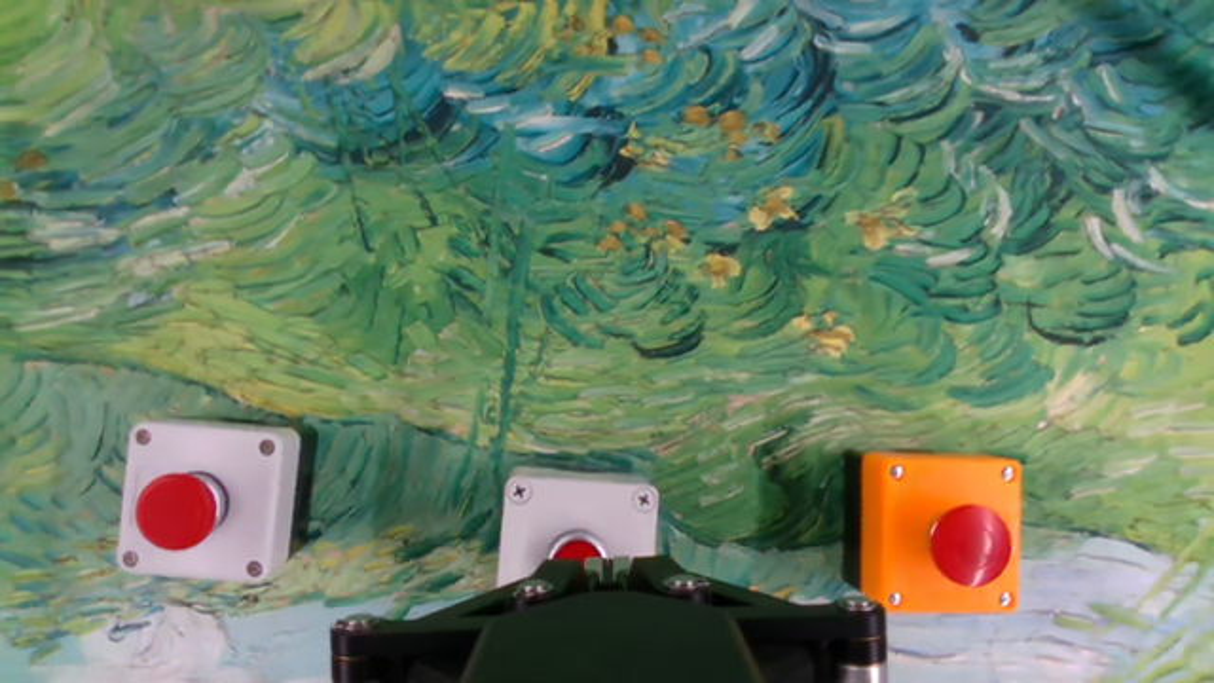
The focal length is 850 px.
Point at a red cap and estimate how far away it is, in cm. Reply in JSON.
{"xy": [972, 539], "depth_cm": 41.7}
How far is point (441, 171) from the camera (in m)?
0.486
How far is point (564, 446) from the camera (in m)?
0.489
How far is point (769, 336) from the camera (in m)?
0.499
